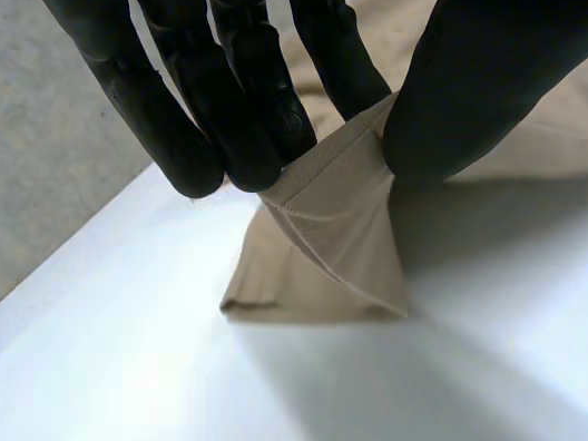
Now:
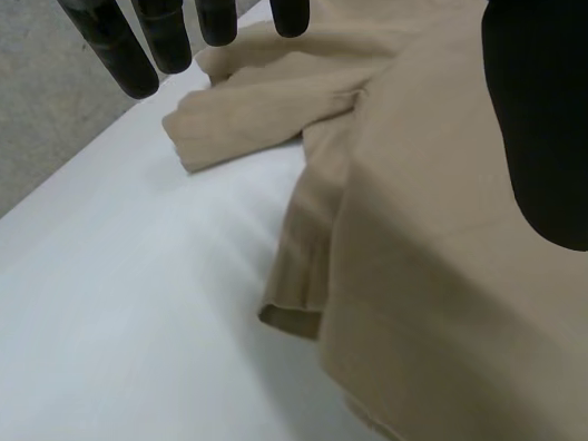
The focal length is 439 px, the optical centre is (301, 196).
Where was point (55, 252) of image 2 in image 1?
[72, 313]
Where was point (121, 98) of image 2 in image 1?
[140, 157]
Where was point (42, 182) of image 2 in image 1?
[64, 242]
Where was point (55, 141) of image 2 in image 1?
[76, 203]
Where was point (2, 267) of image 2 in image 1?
[24, 329]
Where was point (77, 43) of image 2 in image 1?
[96, 112]
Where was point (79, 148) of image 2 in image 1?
[99, 208]
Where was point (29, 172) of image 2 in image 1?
[52, 233]
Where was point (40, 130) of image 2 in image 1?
[62, 193]
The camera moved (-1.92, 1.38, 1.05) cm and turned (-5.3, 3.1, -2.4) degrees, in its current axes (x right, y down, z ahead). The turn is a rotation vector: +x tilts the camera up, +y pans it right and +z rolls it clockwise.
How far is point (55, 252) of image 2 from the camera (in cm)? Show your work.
Same point in image 1: (72, 313)
Lens distortion: small
With the camera's turn undone = (72, 313) rotated by (5.3, -3.1, 2.4) degrees = (42, 263)
Disparity in x = 42 - 55 = -13 px
Pixels from centre = 42 - 301 = -259 px
Depth = (focal length * move right - pixels from centre * move ahead) / disparity = (439 * (-1.92) - (-259) * 1.05) / (-13) = (-842.88 - (-271.95)) / (-13) = -570.93 / (-13) = 43.9 cm
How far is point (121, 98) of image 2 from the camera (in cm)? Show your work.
Same point in image 1: (140, 157)
Lens distortion: small
With the camera's turn undone = (140, 157) rotated by (5.3, -3.1, 2.4) degrees = (113, 107)
Disparity in y = 107 - 98 = 9 px, too small to triangulate
Depth by eye ~ 63.2 cm
